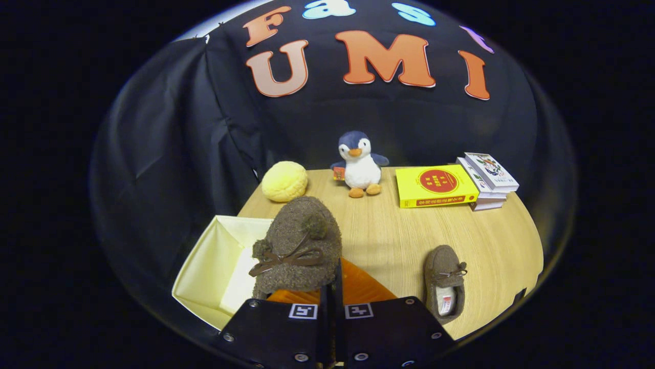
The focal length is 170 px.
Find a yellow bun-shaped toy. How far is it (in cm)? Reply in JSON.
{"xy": [284, 181], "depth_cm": 51.7}
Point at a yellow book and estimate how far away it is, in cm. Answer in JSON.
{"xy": [435, 187], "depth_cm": 45.0}
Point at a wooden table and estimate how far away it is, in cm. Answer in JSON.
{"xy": [389, 241], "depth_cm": 39.1}
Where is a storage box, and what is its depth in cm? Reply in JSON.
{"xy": [204, 272], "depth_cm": 25.2}
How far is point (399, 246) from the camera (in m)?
0.371
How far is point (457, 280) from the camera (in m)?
0.202
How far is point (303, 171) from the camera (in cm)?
57.0
